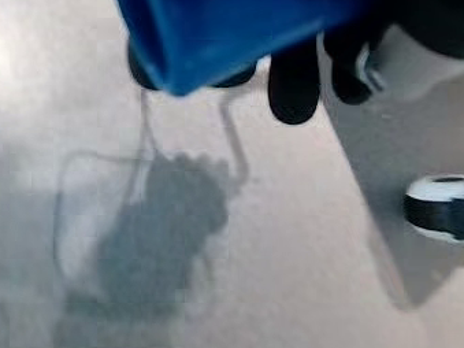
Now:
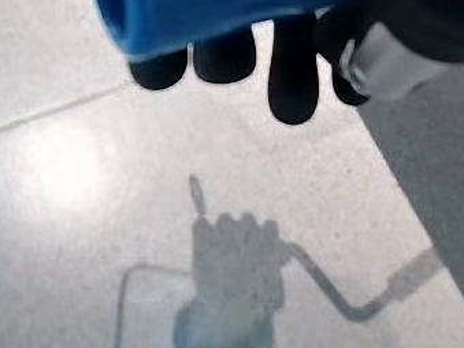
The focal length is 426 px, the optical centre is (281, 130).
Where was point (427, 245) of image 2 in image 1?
hidden
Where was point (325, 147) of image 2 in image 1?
out of view
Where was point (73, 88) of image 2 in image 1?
out of view
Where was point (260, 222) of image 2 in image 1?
hidden
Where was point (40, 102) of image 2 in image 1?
out of view
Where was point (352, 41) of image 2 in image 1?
on the gripper
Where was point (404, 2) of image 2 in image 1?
on the gripper
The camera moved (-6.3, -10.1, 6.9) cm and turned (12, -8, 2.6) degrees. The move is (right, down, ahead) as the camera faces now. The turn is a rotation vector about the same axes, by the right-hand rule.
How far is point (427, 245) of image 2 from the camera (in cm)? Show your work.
Same point in image 1: hidden, so can't triangulate
Depth ≈ 42.0 cm
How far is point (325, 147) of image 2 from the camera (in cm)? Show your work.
Same point in image 1: out of view, so can't triangulate
Depth ≈ 42.9 cm
